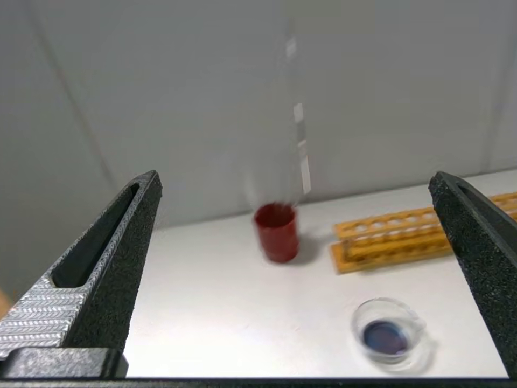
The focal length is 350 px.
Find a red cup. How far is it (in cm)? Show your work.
Pixel: (275, 216)
Opposite edges: (272, 202), (280, 262)
Size in pixels = sqrt((280 - 272)^2 + (262 - 202)^2) = 61 px
Physical size: about 11.3 cm
Distance from the camera = focal length * physical size / size in pixels = 350 * 11.3 / 61 = 64.8 cm
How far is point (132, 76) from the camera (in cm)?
62.5
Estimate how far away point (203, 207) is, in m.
0.787
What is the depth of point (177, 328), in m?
0.572
